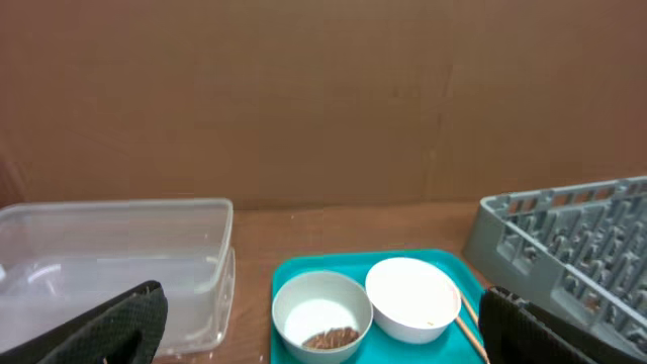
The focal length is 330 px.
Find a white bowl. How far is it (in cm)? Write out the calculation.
Position in the image: (414, 293)
Opposite edges: (376, 263), (443, 331)
Size in the image = √((443 - 376)² + (331 - 263)²) = 95 px
Real size ≈ 12.2 cm
Depth = focal length × real size / size in the image = 330 × 12.2 / 95 = 42.4 cm
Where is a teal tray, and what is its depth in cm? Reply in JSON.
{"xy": [450, 349], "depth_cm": 40.6}
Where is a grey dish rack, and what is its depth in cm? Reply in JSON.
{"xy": [560, 264], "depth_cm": 40.6}
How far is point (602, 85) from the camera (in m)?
0.646
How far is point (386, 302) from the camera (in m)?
0.447
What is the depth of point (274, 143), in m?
0.612
